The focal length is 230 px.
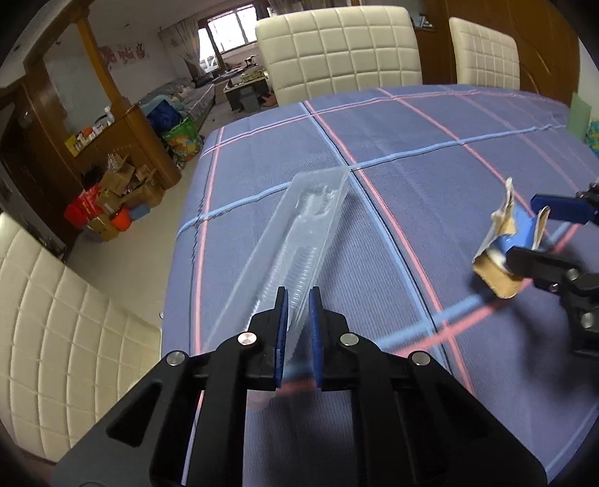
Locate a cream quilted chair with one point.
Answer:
(64,330)

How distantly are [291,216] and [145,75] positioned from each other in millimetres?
4650

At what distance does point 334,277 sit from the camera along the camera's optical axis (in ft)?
0.494

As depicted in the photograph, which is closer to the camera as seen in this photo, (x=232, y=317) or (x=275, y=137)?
(x=232, y=317)

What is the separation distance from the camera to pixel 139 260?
1.405m

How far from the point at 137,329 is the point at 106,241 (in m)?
2.039

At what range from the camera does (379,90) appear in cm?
35.0

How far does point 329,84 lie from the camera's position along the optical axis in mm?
446

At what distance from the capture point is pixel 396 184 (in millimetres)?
189

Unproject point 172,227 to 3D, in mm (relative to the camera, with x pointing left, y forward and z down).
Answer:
(933, 1523, -102)

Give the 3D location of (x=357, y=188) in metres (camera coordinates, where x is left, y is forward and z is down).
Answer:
(-0.052, 0.196, -0.046)

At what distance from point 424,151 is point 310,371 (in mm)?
234

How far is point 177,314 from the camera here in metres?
0.160

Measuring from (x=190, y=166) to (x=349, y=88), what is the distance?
205.8cm

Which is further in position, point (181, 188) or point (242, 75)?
point (242, 75)

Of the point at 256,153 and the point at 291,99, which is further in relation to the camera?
the point at 291,99

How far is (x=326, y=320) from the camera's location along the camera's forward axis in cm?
9.2

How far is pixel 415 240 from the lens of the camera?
0.496 feet
